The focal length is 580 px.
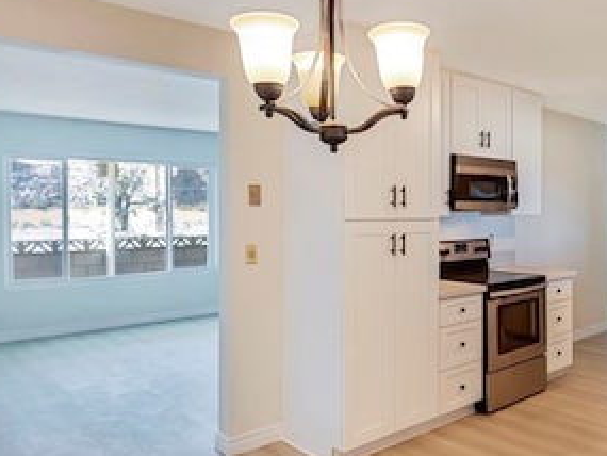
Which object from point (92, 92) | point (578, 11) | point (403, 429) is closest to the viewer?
point (578, 11)

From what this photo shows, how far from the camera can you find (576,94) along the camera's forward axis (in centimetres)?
485

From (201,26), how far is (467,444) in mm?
2871

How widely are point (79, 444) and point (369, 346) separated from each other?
191cm

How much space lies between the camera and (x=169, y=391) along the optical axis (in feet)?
15.8

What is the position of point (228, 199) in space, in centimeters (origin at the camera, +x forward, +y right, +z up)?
(350, -39, 16)

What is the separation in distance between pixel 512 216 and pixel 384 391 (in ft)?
8.53

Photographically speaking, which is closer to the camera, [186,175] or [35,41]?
[35,41]

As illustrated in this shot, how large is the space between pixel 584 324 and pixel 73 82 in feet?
17.8

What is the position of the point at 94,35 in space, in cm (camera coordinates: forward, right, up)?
(317, -99, 95)

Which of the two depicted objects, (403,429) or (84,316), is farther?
(84,316)

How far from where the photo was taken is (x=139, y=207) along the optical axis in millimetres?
7869

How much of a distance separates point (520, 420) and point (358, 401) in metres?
1.25

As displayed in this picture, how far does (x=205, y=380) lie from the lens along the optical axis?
508 cm

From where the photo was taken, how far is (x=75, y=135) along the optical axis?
7.32 meters

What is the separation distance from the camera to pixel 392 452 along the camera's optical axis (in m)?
3.31

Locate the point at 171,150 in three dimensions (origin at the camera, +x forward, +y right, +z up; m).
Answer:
(8.00, -1.61, 0.98)

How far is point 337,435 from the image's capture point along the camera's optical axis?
317cm

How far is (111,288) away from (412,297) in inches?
198

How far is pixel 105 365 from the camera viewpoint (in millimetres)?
5726

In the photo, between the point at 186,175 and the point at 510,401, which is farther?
the point at 186,175

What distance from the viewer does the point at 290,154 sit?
3576 mm

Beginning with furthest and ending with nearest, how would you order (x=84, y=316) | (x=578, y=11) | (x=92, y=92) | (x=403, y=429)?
(x=84, y=316)
(x=92, y=92)
(x=403, y=429)
(x=578, y=11)
